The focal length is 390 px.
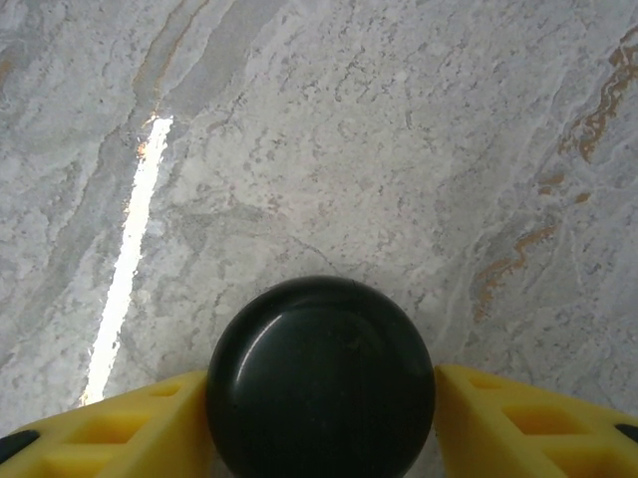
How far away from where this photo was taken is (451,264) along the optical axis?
0.101 metres

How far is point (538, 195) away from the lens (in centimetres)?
10.5

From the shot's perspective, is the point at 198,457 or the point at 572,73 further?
the point at 572,73

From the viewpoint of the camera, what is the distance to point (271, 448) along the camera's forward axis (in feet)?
0.249

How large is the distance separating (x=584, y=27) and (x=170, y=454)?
5.80 inches

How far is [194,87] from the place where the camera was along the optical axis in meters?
0.100

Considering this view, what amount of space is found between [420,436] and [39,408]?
0.288ft

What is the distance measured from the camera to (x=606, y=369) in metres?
0.102

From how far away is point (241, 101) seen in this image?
101mm

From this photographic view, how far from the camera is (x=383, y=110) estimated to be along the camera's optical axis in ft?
0.340

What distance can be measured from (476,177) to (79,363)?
0.110 m

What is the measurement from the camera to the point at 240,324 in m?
0.081

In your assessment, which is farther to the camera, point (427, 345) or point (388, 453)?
point (427, 345)

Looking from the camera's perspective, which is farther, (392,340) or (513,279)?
(513,279)

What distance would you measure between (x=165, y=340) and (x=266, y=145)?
0.055m

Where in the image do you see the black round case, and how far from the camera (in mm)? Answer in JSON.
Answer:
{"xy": [319, 345], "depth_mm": 78}

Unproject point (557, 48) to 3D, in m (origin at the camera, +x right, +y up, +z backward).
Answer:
(0.067, 0.054, -0.109)

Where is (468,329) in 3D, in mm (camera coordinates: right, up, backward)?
(38, -23, -100)
